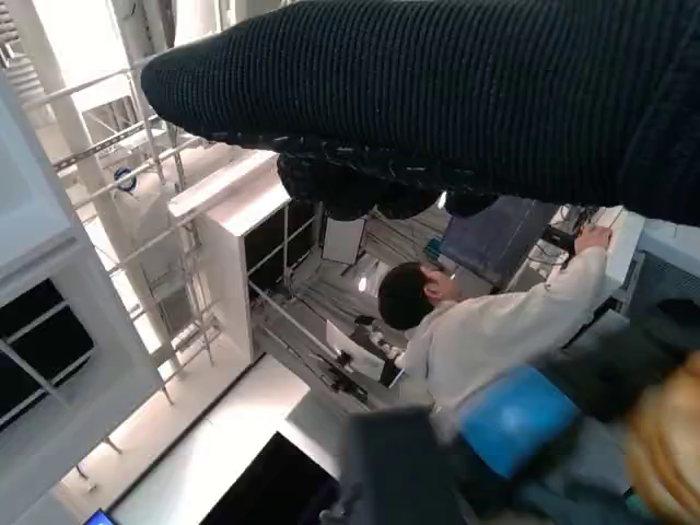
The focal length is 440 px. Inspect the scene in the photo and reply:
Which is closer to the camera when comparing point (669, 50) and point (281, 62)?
point (669, 50)

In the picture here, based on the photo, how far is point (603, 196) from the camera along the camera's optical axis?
2.41 inches

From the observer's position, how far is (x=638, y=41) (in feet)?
0.169

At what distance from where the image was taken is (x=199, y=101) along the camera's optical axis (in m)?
0.080

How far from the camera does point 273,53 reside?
0.072m

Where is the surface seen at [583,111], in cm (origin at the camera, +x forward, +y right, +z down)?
(5.6, 3.0, -1.9)

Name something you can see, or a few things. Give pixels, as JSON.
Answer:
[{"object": "person", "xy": [481, 329]}]

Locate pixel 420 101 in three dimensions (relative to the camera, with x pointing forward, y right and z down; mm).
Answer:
(65, 11, -24)

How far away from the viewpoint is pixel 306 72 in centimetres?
7.0

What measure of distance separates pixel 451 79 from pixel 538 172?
1.8 centimetres

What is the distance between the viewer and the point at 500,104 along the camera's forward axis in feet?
0.198

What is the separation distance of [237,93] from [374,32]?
0.026 metres

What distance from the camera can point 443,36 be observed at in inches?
2.43

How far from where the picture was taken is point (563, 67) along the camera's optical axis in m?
0.056

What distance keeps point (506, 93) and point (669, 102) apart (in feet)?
0.061
